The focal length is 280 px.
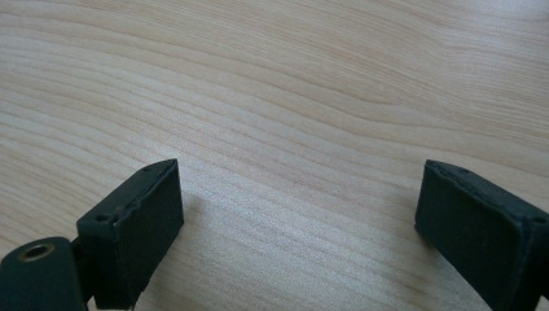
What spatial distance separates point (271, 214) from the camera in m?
0.102

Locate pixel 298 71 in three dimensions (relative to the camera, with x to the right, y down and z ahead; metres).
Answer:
(0.012, -0.040, 0.134)

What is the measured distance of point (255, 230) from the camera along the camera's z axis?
0.326 ft

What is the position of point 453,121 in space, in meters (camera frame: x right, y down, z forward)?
(0.077, -0.015, 0.120)

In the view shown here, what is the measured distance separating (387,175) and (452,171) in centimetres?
3.4

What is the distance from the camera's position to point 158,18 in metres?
0.153

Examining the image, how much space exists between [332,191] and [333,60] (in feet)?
0.223

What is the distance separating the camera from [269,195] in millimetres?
105

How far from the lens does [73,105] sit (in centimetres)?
12.5

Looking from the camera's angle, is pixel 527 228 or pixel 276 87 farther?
pixel 276 87

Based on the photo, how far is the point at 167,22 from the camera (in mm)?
151

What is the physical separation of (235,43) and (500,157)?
0.422ft

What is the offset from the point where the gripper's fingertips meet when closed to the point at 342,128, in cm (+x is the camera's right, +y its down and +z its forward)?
(2.0, -1.8, 0.6)

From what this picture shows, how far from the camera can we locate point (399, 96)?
0.415ft

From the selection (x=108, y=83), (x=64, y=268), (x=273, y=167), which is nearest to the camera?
(x=64, y=268)

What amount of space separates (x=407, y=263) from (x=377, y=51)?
100 millimetres

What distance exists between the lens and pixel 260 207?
103mm

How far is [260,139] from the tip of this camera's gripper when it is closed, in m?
0.020

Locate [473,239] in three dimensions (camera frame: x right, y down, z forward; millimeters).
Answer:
(47, 20, 65)

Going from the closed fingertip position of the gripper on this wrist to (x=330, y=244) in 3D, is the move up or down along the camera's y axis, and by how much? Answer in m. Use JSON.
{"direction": "down", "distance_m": 0.024}

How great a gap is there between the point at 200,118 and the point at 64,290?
3.30 inches

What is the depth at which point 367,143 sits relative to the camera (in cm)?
11.5

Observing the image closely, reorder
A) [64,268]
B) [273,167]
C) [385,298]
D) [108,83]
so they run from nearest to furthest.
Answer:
[64,268], [385,298], [273,167], [108,83]

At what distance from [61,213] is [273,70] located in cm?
10.4

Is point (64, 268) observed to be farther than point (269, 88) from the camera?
No

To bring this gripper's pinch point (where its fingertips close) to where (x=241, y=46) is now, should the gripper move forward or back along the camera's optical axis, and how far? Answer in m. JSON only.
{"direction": "forward", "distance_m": 0.030}

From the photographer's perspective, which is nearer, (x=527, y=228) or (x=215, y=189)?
(x=527, y=228)
